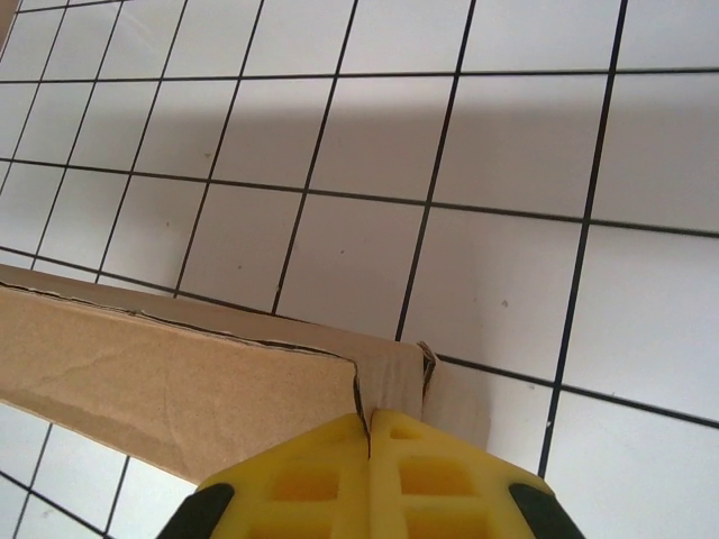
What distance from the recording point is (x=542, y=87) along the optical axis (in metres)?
0.294

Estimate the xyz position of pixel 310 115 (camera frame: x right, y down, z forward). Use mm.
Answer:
(-40, -130, 361)

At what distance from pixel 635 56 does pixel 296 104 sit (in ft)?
0.802

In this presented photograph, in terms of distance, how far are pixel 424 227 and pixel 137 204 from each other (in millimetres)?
277

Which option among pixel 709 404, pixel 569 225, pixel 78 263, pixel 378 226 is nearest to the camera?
pixel 709 404

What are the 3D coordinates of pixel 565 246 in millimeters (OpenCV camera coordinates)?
(125, -17, 269)

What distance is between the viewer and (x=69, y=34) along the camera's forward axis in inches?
20.39

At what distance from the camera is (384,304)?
0.996 feet

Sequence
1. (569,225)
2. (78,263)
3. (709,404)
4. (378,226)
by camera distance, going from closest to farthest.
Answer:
(709,404)
(569,225)
(378,226)
(78,263)

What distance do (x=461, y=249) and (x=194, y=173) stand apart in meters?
0.249

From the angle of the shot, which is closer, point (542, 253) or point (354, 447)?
point (354, 447)

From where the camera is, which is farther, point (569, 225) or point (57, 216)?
point (57, 216)

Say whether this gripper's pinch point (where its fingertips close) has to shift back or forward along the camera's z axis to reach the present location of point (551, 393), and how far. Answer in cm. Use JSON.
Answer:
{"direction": "forward", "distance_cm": 16.2}

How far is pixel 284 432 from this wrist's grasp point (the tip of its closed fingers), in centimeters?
4.3

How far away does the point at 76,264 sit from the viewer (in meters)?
0.428

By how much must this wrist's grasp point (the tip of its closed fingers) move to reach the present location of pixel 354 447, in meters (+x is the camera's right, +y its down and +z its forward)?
(-0.003, -0.005, -0.018)

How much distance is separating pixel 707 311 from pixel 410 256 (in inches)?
6.66

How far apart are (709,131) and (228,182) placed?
33.7 cm

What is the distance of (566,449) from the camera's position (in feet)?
0.806

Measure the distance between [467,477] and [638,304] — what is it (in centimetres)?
23.0

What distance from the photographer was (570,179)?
0.276 m

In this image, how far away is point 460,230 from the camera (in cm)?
29.5

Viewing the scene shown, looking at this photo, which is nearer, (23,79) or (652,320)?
(652,320)

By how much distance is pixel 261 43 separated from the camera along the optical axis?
39.9 cm

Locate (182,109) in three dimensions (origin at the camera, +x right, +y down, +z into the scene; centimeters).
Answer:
(-16.8, -15.7, 41.9)

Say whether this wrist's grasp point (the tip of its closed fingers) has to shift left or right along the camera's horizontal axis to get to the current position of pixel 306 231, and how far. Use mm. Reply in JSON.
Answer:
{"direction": "left", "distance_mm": 42}

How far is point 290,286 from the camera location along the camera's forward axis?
334 millimetres
